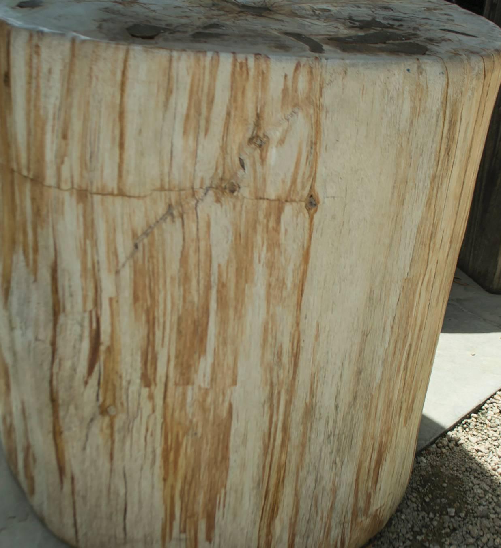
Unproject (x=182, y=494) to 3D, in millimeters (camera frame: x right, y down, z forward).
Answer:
(-110, 358, 1190)

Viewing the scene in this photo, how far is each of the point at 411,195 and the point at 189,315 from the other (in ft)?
1.19

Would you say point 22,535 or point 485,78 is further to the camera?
point 22,535

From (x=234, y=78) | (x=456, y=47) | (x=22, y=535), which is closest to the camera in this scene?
(x=234, y=78)

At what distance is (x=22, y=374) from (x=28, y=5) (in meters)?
0.58

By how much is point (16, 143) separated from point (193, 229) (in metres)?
0.28

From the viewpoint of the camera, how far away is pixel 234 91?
910 mm

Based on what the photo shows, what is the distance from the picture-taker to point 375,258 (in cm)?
108

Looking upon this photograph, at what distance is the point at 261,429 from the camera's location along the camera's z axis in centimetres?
115

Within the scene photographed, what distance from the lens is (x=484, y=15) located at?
7.59 ft

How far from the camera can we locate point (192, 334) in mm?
1055

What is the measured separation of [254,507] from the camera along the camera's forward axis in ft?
4.01

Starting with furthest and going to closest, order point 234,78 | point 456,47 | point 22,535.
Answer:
point 22,535
point 456,47
point 234,78

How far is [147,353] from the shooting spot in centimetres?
107

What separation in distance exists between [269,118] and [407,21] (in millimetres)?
413

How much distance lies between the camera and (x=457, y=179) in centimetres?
112

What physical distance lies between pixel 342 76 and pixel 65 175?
1.27 ft

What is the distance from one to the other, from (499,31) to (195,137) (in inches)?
22.7

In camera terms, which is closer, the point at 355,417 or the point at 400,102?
the point at 400,102

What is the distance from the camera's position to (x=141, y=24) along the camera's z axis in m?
1.03

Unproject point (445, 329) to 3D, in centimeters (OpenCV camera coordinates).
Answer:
(57, 16, 217)

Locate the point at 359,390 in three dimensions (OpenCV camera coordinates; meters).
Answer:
(0.17, 0.19, 1.18)
